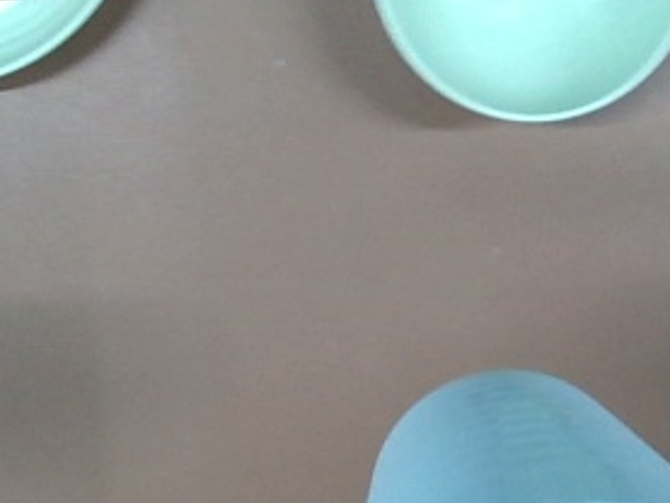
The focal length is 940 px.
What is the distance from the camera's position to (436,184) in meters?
0.46

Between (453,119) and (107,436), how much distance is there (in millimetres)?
231

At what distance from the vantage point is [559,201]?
456 mm

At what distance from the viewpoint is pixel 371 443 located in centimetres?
47.3

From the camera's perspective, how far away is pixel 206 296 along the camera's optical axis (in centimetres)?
46.3

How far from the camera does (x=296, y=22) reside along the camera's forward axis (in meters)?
0.45

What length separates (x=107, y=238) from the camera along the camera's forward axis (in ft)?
1.51

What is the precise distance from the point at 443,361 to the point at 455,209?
0.251ft

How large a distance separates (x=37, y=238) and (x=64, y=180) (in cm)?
3.1

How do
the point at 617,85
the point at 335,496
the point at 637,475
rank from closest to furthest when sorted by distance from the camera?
1. the point at 637,475
2. the point at 617,85
3. the point at 335,496

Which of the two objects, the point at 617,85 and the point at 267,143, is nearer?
the point at 617,85

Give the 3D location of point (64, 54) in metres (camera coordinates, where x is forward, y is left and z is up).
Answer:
(0.447, 0.123, 0.089)

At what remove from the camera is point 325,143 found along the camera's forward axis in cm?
45.3

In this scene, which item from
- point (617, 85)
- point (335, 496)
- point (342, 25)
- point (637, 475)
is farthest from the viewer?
point (335, 496)

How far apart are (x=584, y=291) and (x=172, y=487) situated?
0.23 metres

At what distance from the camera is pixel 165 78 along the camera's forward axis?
1.473 feet

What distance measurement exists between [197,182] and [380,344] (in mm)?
118

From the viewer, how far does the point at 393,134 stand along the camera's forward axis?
452 mm

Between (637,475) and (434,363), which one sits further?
(434,363)

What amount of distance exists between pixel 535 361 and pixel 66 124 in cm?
25.3

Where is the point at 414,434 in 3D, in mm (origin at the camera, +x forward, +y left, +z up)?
(189, -16, -37)

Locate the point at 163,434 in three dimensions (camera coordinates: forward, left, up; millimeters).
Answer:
(472, 85, -92)
